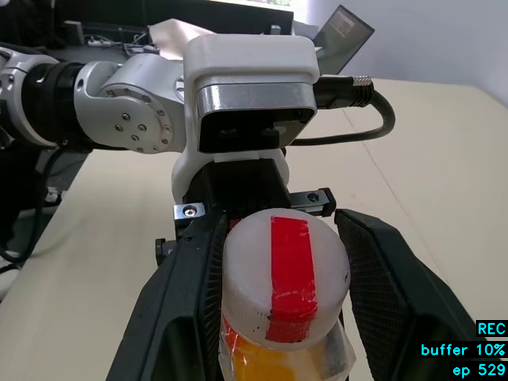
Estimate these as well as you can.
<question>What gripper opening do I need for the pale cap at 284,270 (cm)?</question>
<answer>3.2 centimeters</answer>
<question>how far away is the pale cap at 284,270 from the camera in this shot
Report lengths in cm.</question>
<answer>7.9 centimeters</answer>
